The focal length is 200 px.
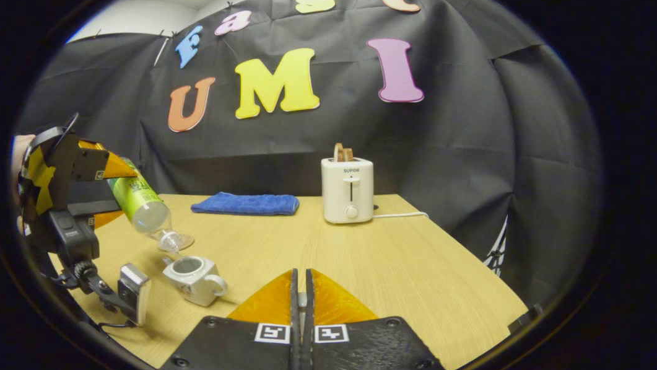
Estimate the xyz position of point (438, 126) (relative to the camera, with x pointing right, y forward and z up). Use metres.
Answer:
(0.390, 0.583, 0.226)

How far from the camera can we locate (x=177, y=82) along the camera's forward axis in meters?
0.703

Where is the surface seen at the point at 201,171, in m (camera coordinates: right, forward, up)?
(-0.562, 0.746, 0.067)

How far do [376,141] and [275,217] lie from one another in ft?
1.420

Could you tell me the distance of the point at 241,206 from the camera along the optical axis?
1.840ft

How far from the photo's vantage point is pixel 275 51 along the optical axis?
62.3cm

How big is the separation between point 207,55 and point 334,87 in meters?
0.743

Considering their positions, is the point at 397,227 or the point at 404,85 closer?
the point at 397,227

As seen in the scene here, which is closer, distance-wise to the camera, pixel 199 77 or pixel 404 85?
pixel 404 85

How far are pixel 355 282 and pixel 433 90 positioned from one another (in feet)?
2.274

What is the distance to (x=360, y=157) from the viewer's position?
0.675 meters

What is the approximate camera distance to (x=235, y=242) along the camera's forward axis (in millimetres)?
376

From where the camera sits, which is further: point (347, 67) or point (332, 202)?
point (347, 67)

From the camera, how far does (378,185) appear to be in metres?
0.708

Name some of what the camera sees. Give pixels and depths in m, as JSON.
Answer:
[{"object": "teapot", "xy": [193, 276], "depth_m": 0.164}]

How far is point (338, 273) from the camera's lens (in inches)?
11.01

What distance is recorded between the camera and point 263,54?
24.85 inches

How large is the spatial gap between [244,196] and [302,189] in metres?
0.218
